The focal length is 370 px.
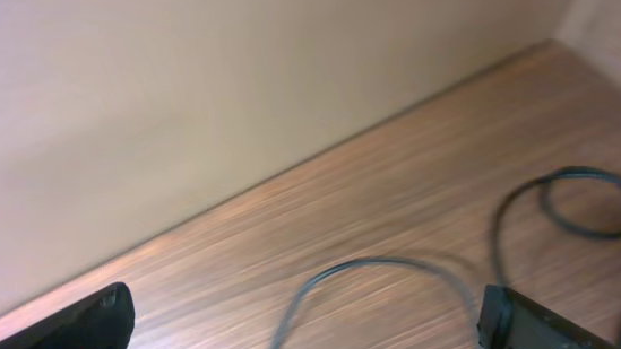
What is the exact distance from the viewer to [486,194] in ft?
1.28

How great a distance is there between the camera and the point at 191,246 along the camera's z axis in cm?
43.6

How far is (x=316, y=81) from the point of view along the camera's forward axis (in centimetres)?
35.8

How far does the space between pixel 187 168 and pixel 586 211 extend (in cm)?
40.5

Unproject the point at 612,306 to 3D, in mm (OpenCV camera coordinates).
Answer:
(266, 116, 321)

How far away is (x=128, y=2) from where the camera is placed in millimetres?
233

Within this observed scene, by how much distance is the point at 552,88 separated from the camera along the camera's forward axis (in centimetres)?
43.2

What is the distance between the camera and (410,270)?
1.217ft

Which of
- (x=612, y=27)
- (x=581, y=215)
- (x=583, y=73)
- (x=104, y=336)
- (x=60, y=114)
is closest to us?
(x=104, y=336)

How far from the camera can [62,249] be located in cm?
40.4

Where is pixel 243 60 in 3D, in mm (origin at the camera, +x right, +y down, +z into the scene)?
(-55, -95, 304)

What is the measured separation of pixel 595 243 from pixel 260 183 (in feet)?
1.17

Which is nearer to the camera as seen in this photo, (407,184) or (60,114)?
(60,114)

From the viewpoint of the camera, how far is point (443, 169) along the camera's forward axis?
1.357 feet

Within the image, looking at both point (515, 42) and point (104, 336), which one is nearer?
point (104, 336)

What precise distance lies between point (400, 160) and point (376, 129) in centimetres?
5.4

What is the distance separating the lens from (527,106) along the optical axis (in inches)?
16.86

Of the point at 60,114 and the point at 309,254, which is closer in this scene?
the point at 60,114

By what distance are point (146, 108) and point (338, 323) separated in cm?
26.6

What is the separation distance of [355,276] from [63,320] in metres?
0.33

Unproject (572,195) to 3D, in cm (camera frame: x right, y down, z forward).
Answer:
(26.8, 2.2, 37.1)

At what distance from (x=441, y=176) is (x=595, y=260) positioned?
15.9 centimetres

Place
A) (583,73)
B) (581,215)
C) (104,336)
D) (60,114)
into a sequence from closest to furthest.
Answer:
(104,336), (60,114), (581,215), (583,73)
